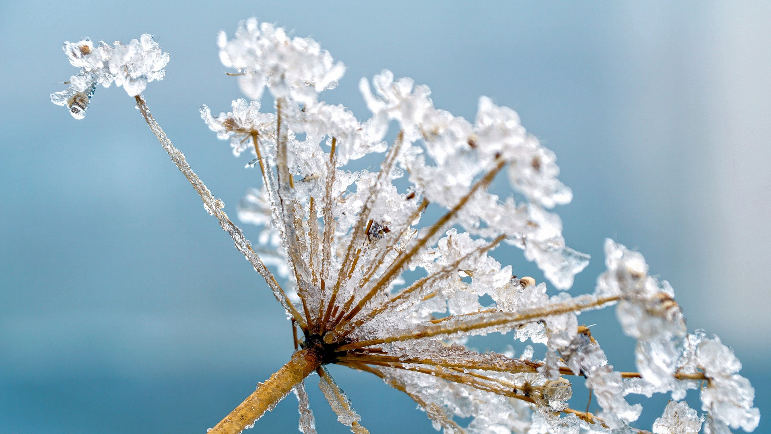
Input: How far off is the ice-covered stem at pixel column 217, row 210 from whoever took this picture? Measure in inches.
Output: 2.2
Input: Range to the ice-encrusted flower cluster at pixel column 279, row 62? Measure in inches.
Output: 1.6
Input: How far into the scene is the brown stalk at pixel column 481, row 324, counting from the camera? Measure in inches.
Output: 1.8
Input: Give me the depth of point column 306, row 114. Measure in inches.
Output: 1.8
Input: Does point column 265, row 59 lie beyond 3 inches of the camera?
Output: No
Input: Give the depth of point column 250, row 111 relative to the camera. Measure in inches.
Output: 2.2
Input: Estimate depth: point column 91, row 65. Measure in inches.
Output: 2.0
